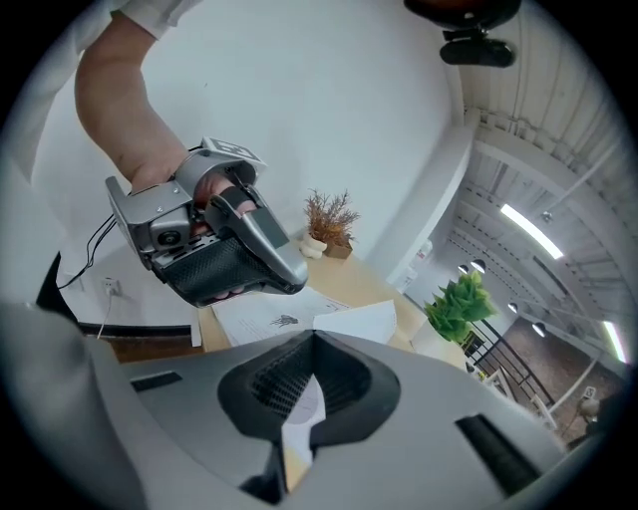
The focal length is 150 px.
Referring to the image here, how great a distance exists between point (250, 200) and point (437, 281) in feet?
18.597

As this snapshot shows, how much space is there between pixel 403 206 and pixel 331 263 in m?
1.083

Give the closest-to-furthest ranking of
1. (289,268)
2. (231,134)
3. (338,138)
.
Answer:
(289,268)
(231,134)
(338,138)

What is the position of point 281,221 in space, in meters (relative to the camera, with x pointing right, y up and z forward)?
(-0.159, 0.159, 0.660)

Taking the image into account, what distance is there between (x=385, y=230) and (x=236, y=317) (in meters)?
1.398

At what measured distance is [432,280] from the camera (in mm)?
4191

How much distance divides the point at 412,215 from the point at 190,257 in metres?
1.583

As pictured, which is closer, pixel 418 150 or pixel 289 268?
pixel 289 268

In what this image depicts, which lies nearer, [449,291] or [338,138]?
[449,291]

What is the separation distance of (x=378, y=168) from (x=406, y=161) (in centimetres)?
34.9

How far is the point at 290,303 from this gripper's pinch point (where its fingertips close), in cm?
20.4

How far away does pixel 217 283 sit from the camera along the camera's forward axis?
11.7 centimetres

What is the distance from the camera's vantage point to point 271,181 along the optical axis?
52.5 centimetres

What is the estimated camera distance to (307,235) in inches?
23.13

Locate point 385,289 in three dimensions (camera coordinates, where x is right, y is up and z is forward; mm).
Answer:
(370, -176, 764)

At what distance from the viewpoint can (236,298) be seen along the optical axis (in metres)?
0.252

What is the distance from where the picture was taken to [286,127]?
0.422 meters

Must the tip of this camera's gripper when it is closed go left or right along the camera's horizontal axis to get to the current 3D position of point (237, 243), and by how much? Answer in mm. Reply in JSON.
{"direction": "left", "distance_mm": 64}

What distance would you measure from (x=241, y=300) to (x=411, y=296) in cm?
552.5

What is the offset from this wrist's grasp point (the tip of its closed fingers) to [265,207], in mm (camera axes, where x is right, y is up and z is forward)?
(-37, 95, 16)

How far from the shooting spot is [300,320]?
233 millimetres

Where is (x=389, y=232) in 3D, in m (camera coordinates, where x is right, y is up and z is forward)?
(0.703, 0.236, 1.371)

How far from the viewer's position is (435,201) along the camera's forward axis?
45.11 inches

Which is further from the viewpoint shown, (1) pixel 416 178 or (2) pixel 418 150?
(1) pixel 416 178

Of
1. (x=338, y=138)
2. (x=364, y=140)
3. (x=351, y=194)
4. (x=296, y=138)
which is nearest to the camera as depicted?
(x=296, y=138)

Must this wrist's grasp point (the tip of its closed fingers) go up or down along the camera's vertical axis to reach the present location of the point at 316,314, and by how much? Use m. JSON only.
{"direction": "down", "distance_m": 0.052}

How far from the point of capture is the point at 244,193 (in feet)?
0.394
